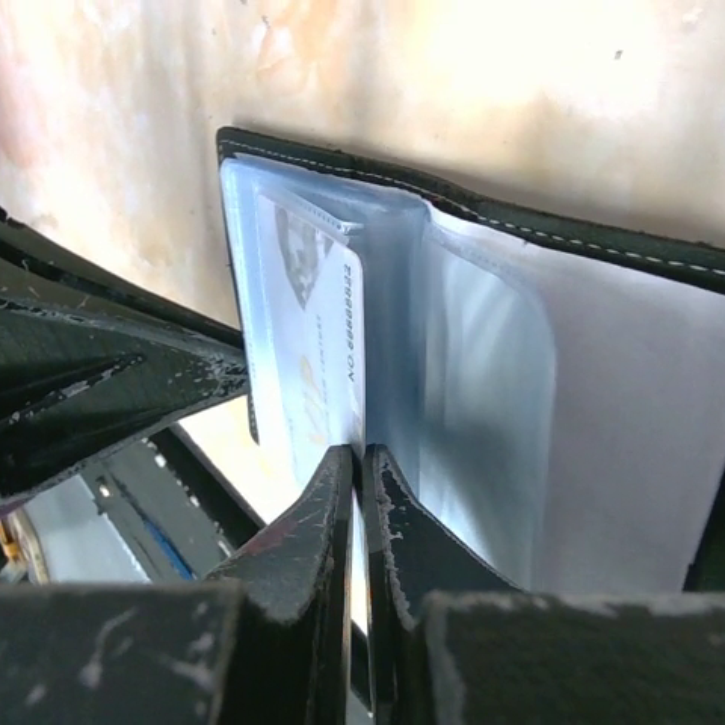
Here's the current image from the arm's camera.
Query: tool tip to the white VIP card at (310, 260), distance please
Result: 5 cm
